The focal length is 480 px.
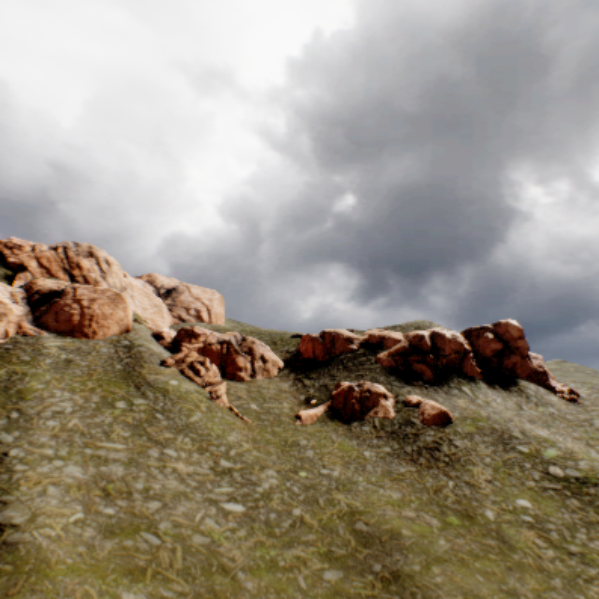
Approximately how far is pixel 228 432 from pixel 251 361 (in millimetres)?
15718

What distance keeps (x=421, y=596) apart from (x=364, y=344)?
119 feet

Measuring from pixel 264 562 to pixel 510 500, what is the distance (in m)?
18.8

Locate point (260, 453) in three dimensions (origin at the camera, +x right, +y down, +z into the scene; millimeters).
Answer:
(-2934, 12357, 38776)

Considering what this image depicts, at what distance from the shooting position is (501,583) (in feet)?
85.7

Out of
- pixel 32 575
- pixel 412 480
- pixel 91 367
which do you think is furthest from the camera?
pixel 91 367

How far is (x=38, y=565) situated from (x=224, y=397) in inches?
936

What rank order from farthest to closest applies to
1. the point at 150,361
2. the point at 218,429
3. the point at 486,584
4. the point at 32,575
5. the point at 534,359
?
the point at 534,359
the point at 150,361
the point at 218,429
the point at 486,584
the point at 32,575

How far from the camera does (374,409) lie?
4627 cm

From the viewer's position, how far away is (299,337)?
7186 cm

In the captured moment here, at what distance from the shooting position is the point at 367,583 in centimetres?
2581

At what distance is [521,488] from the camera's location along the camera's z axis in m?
35.5

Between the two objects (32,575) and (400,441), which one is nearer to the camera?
(32,575)

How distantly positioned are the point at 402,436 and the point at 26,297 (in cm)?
4123

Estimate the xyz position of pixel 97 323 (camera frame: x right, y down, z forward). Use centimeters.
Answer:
(-2067, 266, 5198)

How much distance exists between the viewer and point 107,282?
250 ft

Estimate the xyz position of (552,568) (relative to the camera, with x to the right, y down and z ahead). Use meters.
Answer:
(15.41, 16.34, 28.03)

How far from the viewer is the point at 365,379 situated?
52.0 meters

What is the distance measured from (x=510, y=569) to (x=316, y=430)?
20.4 m

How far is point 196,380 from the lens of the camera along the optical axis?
47136 mm

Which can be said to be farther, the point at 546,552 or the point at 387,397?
the point at 387,397

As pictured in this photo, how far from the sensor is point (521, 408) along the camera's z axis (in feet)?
166

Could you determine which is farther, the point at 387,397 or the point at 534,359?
the point at 534,359
